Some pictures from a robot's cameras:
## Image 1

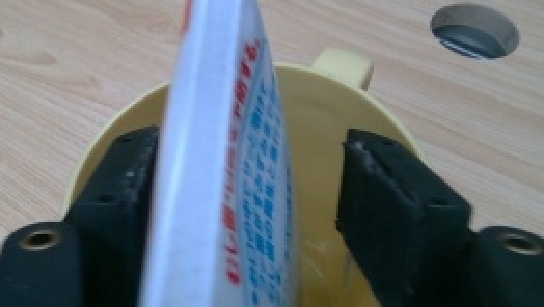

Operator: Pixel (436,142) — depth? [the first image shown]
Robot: Approx. 9.4 inches.
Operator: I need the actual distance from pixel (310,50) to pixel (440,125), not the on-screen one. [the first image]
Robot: Approx. 3.3 inches.
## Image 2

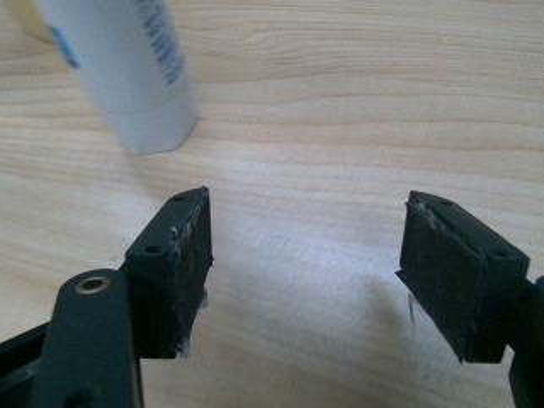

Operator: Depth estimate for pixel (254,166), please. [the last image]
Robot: Approx. 5.8 inches.
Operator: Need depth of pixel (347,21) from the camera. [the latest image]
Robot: Approx. 7.6 inches.
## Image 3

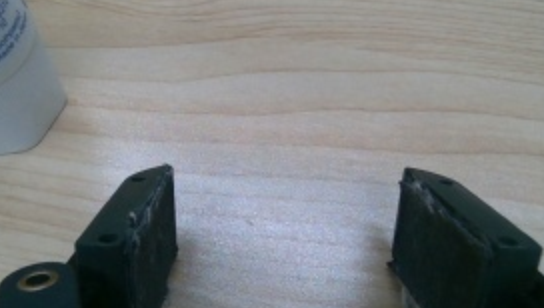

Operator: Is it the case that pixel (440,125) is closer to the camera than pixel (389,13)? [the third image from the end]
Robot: Yes.
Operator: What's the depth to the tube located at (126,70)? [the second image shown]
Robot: Approx. 4.6 inches.
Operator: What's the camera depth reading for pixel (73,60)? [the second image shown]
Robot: Approx. 4.4 inches.
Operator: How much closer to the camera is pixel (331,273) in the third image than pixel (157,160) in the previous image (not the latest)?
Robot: 1.8 inches.
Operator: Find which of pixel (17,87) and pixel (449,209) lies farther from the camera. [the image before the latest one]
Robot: Pixel (17,87).
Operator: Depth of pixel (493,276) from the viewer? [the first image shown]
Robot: Approx. 2.6 inches.
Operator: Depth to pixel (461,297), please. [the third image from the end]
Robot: Approx. 3.0 inches.
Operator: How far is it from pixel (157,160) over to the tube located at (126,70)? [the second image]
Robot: Approx. 1.7 inches.
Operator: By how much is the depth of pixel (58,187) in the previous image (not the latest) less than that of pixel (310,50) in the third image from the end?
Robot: 5.1 inches.
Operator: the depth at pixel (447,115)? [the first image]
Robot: Approx. 9.8 inches.
